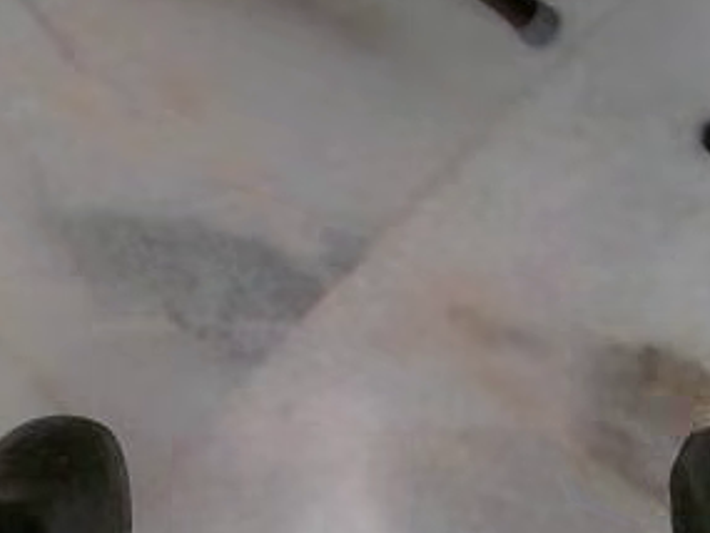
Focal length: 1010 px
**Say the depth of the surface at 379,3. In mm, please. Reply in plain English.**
Somewhere near 729 mm.

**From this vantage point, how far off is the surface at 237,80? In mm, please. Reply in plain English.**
708 mm from the camera.

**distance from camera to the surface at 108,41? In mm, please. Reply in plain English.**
708 mm or so.

